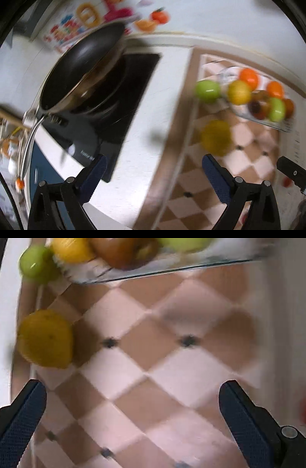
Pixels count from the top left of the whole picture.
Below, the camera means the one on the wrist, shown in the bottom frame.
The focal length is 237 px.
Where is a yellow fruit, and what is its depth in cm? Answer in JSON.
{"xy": [46, 337], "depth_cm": 22.3}
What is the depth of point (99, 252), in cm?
19.9
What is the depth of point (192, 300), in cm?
21.4
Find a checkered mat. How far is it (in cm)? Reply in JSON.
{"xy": [153, 364], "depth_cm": 22.0}
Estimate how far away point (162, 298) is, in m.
0.229
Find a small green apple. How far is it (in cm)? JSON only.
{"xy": [38, 262], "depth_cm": 26.2}
